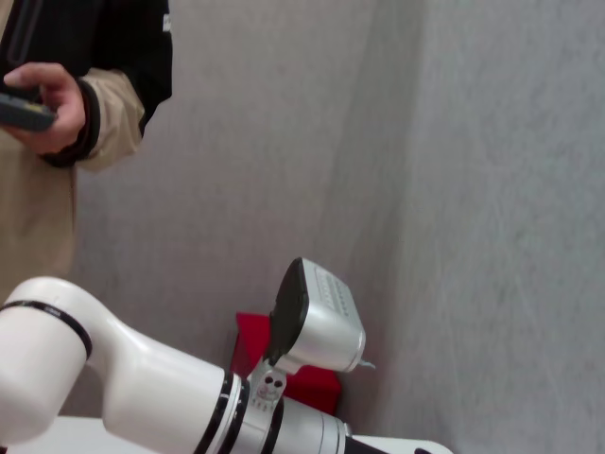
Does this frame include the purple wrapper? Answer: No
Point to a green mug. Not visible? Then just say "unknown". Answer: unknown
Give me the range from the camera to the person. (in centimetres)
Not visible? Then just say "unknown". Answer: Seen from the camera, the person lies at a depth of 57.9 centimetres.
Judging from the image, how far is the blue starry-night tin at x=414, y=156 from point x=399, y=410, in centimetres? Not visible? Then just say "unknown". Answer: unknown
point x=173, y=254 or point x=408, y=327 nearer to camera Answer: Weighing point x=173, y=254 against point x=408, y=327 for camera distance, the nearer is point x=408, y=327.
